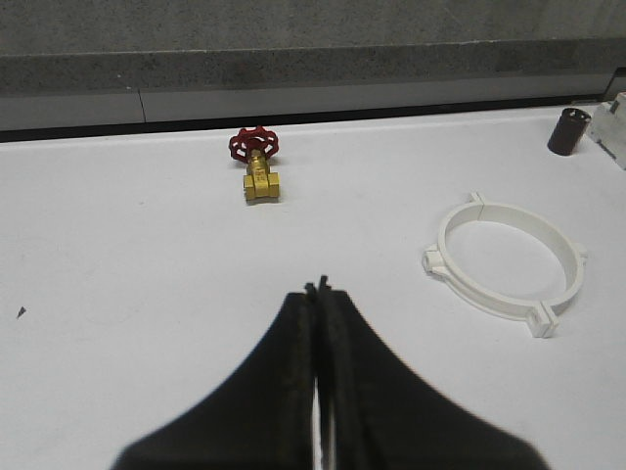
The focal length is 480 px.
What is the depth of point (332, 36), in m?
0.53
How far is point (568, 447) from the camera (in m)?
0.32
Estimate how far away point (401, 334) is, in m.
0.38
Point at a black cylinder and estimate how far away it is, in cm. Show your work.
Location: (572, 122)
Opposite edges: (556, 125), (580, 137)
Size in the image = √((580 - 556)² + (137 - 125)²) = 27 px
Actual size ≈ 2.9 cm
Distance = focal length · actual size / size in the image = 480 · 2.9 / 27 = 51.6 cm
